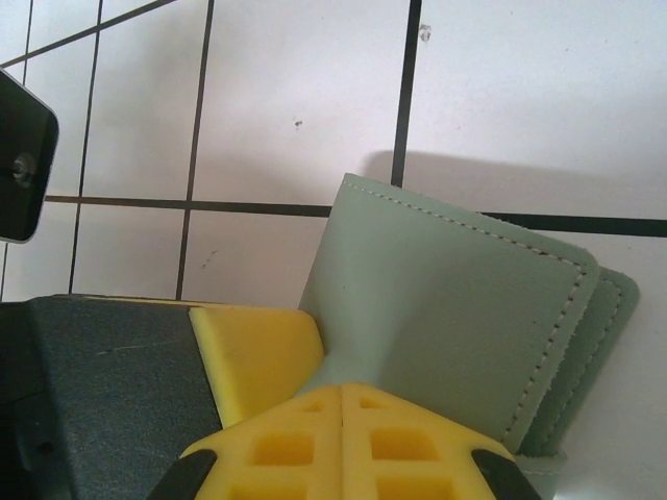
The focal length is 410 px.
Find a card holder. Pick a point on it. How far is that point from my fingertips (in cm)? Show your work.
Where the fingertips would meet: at (342, 406), depth ≈ 9.3 cm
Card holder: at (445, 306), depth ≈ 9.7 cm
Forward = object depth - fingertip depth = 9.7 - 9.3 = 0.4 cm
Right of the fingertips ≈ 2.4 cm
Down from the fingertips ≈ -2.2 cm
Total distance = √(forward² + right² + down²) = √(0.4² + 2.4² + (-2.2)²) = 3.3 cm
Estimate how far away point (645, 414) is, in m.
0.09
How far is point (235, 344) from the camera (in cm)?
9.6
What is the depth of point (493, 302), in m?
0.09
